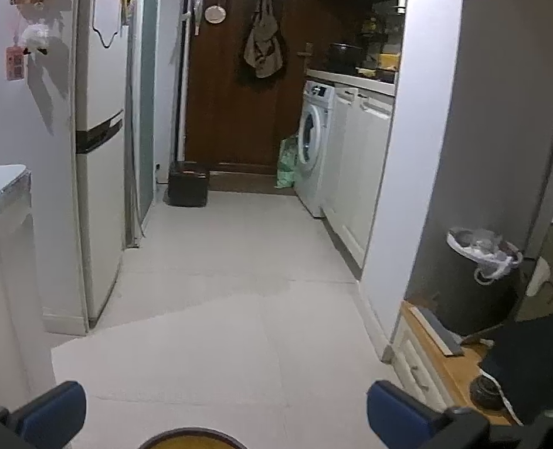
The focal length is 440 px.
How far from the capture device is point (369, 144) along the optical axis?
1.91m

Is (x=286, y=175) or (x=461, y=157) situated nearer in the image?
(x=461, y=157)

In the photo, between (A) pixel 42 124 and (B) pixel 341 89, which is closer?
(A) pixel 42 124

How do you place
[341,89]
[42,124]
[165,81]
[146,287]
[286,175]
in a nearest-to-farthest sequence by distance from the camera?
[42,124], [146,287], [341,89], [165,81], [286,175]

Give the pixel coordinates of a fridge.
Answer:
[100,152]

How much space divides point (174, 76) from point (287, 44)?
895 millimetres

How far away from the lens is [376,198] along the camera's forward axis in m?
1.77

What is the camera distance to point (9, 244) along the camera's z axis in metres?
0.58

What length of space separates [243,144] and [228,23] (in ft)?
3.16

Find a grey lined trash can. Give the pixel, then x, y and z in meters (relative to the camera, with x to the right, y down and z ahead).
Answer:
[481,274], at (0.588, 0.128, 1.149)

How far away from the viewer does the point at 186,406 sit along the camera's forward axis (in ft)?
3.88

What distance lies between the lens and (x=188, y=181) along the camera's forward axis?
2.68m

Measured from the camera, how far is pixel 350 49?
9.264 ft

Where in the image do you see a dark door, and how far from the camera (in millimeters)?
(244, 64), 3144 millimeters

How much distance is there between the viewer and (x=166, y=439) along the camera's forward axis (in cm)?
77.2

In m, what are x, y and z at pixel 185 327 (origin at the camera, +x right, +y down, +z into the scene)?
(-0.331, 0.376, 1.544)

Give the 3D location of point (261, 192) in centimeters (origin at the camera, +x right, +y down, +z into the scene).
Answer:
(-10.4, -23.4, 317.0)

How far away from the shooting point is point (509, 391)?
36.36 inches

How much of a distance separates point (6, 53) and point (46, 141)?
0.30 m

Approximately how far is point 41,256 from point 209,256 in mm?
945
